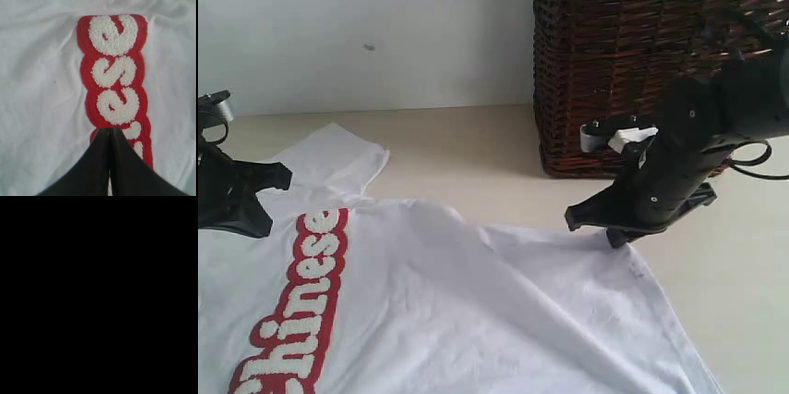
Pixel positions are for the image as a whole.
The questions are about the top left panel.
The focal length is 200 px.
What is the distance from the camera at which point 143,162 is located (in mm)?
80

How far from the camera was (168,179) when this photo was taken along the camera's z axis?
0.21 m

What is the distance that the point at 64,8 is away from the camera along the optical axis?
18.4 cm

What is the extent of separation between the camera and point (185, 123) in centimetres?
21.1

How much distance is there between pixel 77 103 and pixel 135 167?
12.0cm

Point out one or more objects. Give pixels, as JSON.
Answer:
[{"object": "red band", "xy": [85, 73]}]

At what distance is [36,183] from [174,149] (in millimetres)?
138

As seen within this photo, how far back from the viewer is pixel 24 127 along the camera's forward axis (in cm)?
18.2

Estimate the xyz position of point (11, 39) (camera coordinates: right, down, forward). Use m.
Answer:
(-0.074, -0.050, 0.176)

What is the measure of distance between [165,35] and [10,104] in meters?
0.16

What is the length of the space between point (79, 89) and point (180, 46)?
0.11 metres

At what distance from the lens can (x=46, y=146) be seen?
186 mm

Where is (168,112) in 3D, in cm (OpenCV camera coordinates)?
(7.3, 1.5, 20.6)

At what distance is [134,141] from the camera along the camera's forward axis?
0.666 ft

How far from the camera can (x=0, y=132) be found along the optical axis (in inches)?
7.06
